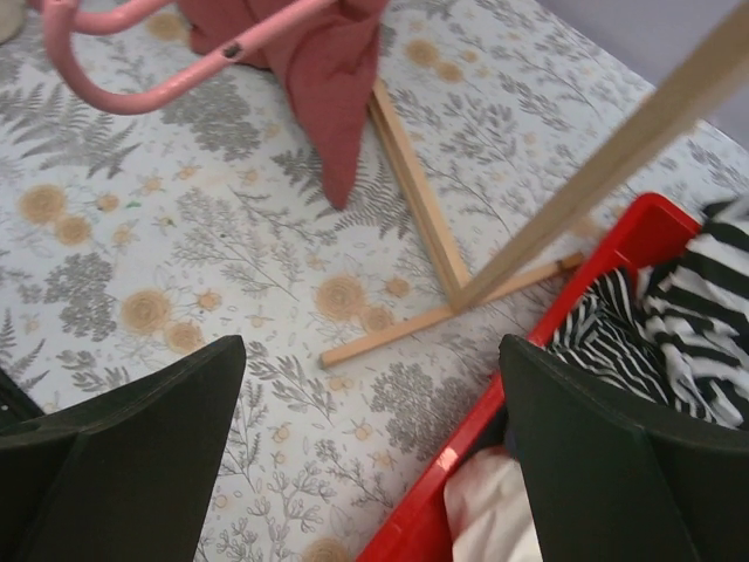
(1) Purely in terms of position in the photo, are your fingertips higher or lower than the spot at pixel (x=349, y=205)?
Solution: Lower
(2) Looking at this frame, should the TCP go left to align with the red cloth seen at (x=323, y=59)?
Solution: Yes
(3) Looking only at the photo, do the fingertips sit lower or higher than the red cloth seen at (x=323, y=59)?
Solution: Lower
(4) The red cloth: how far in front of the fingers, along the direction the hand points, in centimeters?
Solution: 37.1 centimeters
